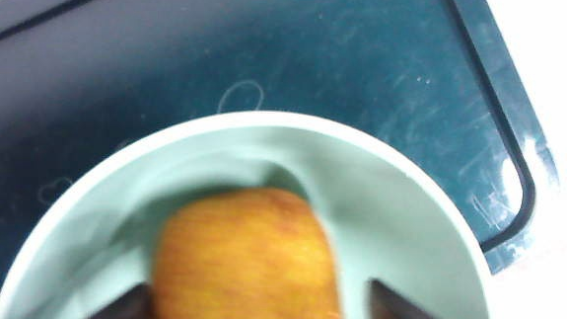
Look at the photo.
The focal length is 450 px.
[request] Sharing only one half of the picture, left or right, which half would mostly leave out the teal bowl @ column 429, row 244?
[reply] left
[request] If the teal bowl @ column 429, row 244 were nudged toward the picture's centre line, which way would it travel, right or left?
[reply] left
